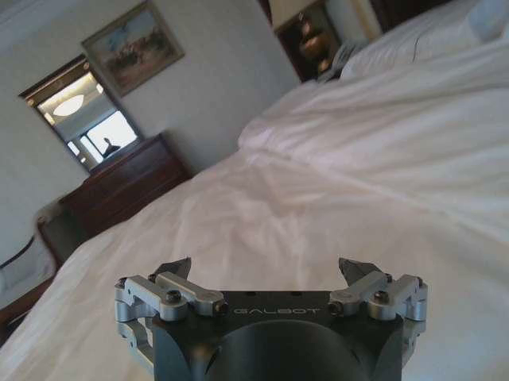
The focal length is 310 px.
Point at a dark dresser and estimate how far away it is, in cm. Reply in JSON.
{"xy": [117, 192], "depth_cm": 292.3}
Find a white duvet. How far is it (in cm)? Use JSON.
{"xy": [380, 170], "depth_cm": 48.0}
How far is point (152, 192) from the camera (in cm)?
298.4
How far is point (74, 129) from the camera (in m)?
3.117
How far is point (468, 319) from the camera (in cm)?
26.2
